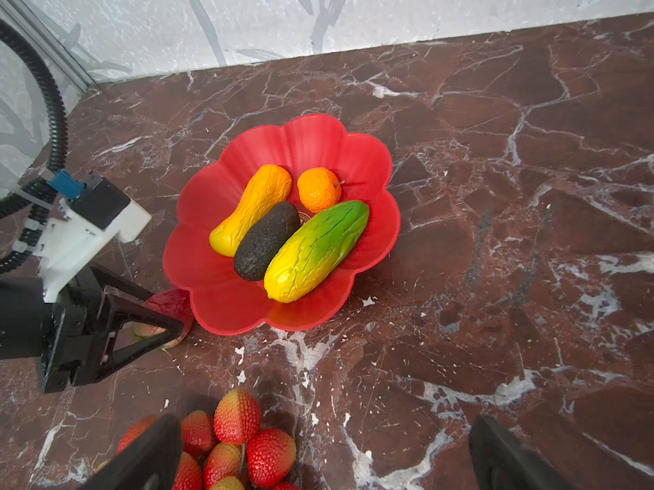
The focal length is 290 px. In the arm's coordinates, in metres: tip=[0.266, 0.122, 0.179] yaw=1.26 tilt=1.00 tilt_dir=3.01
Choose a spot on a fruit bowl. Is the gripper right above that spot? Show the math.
Fruit bowl: pixel (314, 141)
Going straight down, the gripper lands at: (376, 431)
Offset right in the image ≈ -0.042 m
Offset up in the image ≈ 0.288 m
Image right, in the arm's axes = (cos(yaw), sin(yaw)) = (cos(1.26), sin(1.26)) = (0.306, 0.952)
Image up, in the arm's axes = (-sin(yaw), cos(yaw)) = (-0.952, 0.306)
Move = offset right · image right + offset up · image up = -0.042 · (0.306, 0.952) + 0.288 · (-0.952, 0.306) = (-0.287, 0.048) m
Goal = tip + move = (0.266, 0.122) + (-0.287, 0.048) = (-0.021, 0.170) m
Length of the move = √((-0.287)² + 0.048²) = 0.291 m
Lined up (within 0.02 m)? 0.291 ≥ 0.02, so no
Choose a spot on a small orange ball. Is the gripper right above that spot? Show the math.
Small orange ball: pixel (320, 186)
Going straight down, the gripper lands at: (376, 431)
Offset right in the image ≈ -0.034 m
Offset up in the image ≈ 0.213 m
Image right, in the arm's axes = (cos(yaw), sin(yaw)) = (cos(1.26), sin(1.26)) = (0.306, 0.952)
Image up, in the arm's axes = (-sin(yaw), cos(yaw)) = (-0.952, 0.306)
Move = offset right · image right + offset up · image up = -0.034 · (0.306, 0.952) + 0.213 · (-0.952, 0.306) = (-0.213, 0.033) m
Goal = tip + move = (0.266, 0.122) + (-0.213, 0.033) = (0.053, 0.155) m
Length of the move = √((-0.213)² + 0.033²) = 0.216 m
Lined up (within 0.02 m)? 0.216 ≥ 0.02, so no
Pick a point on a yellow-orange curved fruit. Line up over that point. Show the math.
Yellow-orange curved fruit: pixel (270, 182)
Going straight down, the gripper lands at: (376, 431)
Offset right in the image ≈ -0.092 m
Offset up in the image ≈ 0.235 m
Image right, in the arm's axes = (cos(yaw), sin(yaw)) = (cos(1.26), sin(1.26)) = (0.306, 0.952)
Image up, in the arm's axes = (-sin(yaw), cos(yaw)) = (-0.952, 0.306)
Move = offset right · image right + offset up · image up = -0.092 · (0.306, 0.952) + 0.235 · (-0.952, 0.306) = (-0.252, -0.016) m
Goal = tip + move = (0.266, 0.122) + (-0.252, -0.016) = (0.014, 0.106) m
Length of the move = √((-0.252)² + (-0.016)²) = 0.253 m
Already lined up (within 0.02 m)? 0.253 ≥ 0.02, so no
